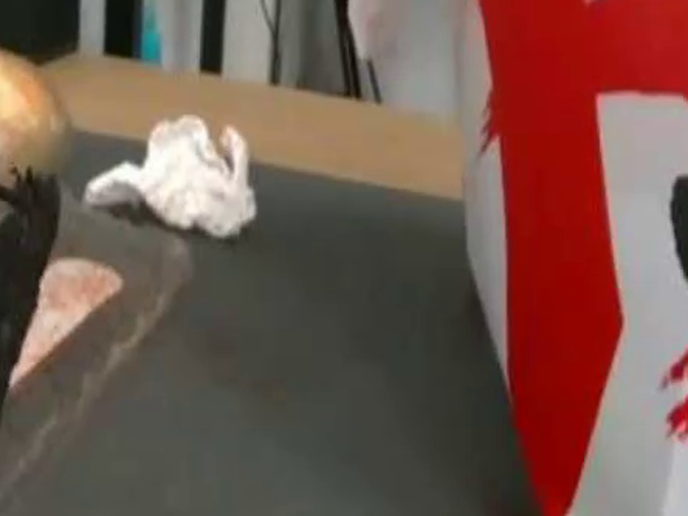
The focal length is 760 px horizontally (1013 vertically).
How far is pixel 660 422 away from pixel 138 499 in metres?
0.167

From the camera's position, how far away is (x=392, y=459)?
0.990ft

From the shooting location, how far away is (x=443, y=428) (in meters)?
0.322

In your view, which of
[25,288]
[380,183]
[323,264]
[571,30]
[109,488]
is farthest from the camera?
[380,183]

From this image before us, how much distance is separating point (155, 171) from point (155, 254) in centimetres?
6.8

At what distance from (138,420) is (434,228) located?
0.268 metres

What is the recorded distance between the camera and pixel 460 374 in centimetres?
36.0

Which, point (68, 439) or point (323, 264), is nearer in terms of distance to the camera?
point (68, 439)

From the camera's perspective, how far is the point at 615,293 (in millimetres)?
207

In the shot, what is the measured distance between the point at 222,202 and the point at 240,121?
25.5 cm

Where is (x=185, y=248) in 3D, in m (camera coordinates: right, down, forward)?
(-0.091, -0.005, 0.427)

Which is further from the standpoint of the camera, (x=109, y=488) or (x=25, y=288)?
(x=109, y=488)

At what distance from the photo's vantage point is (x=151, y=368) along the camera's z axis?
32.9 centimetres

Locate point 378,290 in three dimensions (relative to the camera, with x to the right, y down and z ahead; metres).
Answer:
(0.018, 0.013, 0.425)

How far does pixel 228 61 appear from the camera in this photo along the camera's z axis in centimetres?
191.4

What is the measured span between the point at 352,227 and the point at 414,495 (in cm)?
22.6

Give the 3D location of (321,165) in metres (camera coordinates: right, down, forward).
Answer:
(-0.020, -0.059, 0.627)

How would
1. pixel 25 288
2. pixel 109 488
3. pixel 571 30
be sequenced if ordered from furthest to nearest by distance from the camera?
pixel 109 488
pixel 571 30
pixel 25 288

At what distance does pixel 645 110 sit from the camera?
19.4cm

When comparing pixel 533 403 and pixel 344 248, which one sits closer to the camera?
pixel 533 403

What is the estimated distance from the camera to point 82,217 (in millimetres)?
433

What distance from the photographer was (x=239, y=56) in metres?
1.931

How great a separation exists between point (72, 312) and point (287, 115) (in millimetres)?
408
